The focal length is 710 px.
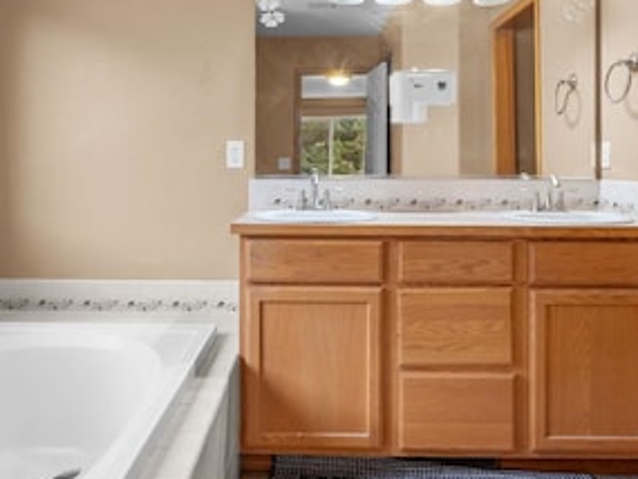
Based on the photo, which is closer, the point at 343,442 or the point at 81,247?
the point at 343,442

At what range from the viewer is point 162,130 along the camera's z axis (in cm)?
292

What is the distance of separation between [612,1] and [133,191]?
2102 mm

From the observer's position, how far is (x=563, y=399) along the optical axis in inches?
96.3

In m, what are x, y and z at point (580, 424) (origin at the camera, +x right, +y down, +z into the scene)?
(0.87, 0.61, 2.46)

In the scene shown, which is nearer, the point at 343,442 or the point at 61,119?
the point at 343,442

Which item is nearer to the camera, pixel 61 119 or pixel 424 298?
pixel 424 298

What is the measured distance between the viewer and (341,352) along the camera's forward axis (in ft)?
8.00

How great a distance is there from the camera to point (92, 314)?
2.86 meters

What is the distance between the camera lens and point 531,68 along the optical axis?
2895mm

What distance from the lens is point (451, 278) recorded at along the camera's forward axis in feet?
7.91

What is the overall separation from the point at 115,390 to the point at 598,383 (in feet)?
5.21

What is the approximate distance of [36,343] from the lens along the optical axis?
93.2 inches

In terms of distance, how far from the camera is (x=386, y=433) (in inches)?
97.0

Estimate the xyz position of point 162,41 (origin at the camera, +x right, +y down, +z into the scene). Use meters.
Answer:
(-0.66, -0.83, 2.87)

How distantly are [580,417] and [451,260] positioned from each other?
2.22ft

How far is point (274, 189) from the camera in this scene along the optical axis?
295 centimetres

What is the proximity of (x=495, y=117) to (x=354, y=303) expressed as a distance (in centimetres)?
107

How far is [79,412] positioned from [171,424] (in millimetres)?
662

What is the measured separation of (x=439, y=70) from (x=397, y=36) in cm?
23

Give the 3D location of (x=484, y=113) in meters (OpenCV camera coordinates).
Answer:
(0.69, -0.53, 2.91)
